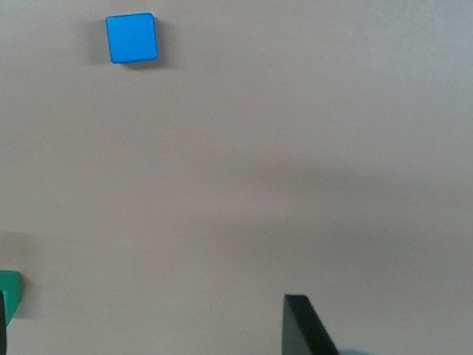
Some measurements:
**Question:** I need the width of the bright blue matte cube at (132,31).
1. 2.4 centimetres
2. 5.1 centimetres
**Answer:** 2. 5.1 centimetres

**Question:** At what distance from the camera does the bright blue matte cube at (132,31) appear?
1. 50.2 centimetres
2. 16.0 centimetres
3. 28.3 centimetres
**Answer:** 1. 50.2 centimetres

